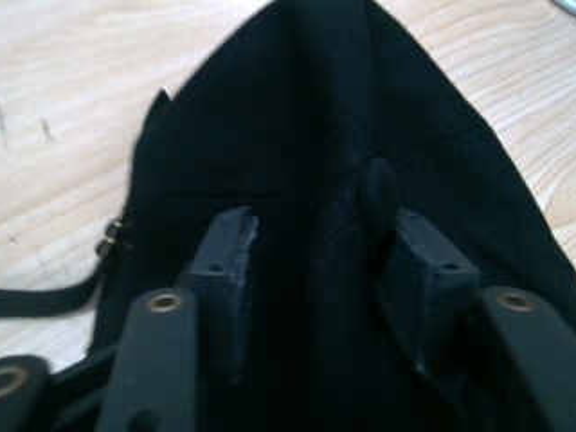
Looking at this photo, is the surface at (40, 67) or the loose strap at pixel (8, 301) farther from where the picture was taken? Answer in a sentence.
Comparing the loose strap at pixel (8, 301) and the surface at (40, 67), the more distant object is the surface at (40, 67).
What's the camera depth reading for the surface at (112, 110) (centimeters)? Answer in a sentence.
From where the picture was taken, the surface at (112, 110) is about 20.3 cm away.
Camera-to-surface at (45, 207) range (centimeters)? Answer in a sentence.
The distance from the camera to the surface at (45, 207) is 18.0 cm.
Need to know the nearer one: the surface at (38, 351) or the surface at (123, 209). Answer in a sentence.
Of the surface at (38, 351) and the surface at (123, 209), the lower depth value goes to the surface at (38, 351).
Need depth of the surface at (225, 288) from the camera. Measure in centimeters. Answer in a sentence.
The range from the camera to the surface at (225, 288) is 7.4 cm.
